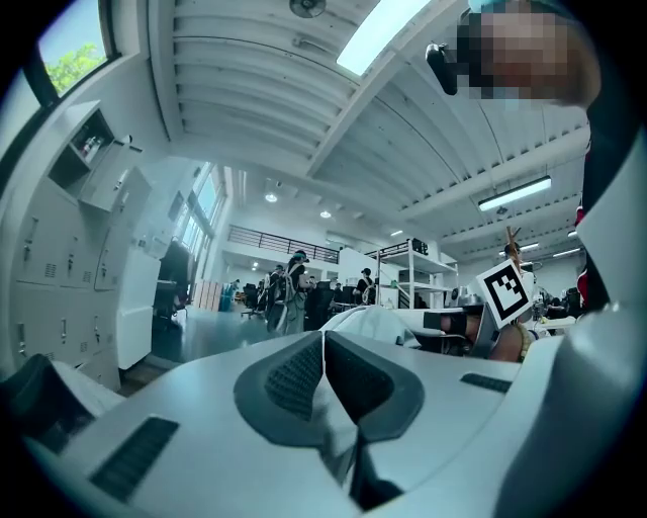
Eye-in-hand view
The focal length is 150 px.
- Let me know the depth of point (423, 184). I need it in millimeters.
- It's roughly 2247 millimeters from the lens.
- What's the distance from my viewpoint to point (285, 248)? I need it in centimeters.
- Maybe 547.4 centimeters.
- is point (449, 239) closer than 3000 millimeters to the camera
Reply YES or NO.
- NO
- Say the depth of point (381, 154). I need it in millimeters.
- It's roughly 1820 millimeters from the lens.
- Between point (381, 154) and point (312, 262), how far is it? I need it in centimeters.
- I get 439.7 centimeters.
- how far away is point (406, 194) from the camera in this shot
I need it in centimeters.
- Looks like 259.8 centimeters.
